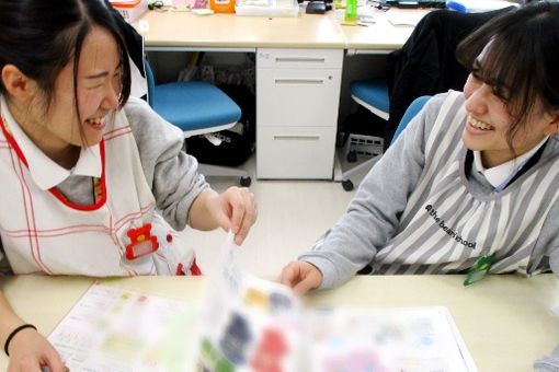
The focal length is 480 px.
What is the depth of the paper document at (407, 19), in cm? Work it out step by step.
Endpoints: (385, 15), (423, 15)
True span: about 21.4 cm
Span in pixels = 423 - 385 = 38 px
Depth = focal length * true span / span in pixels = 480 * 21.4 / 38 = 270.3 cm
